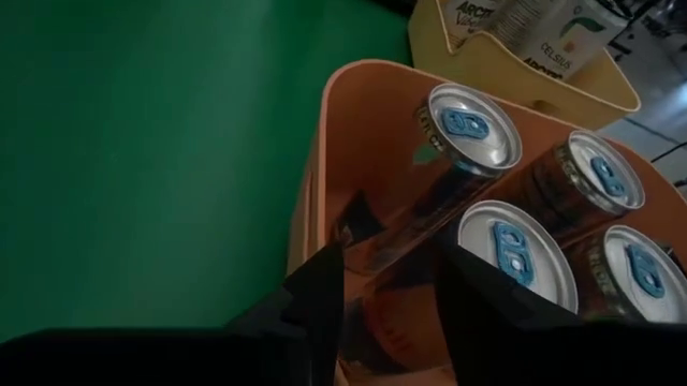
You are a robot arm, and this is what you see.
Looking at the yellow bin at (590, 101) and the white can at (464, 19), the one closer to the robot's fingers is the yellow bin.
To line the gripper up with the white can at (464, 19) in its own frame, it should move 12.2 centimeters to the right and 10.4 centimeters up.
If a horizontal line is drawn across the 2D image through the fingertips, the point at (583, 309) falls below it.
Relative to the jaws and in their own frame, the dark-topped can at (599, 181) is 11.4 centimeters to the right, 0.2 centimeters up and 6.7 centimeters forward.
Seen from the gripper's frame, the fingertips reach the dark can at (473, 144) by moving 4.7 centimeters to the right, 2.1 centimeters up and 6.1 centimeters forward.
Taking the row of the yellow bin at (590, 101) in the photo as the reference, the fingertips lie below it.
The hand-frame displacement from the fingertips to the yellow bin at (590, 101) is 19.1 centimeters to the right, 2.8 centimeters up and 20.0 centimeters forward.
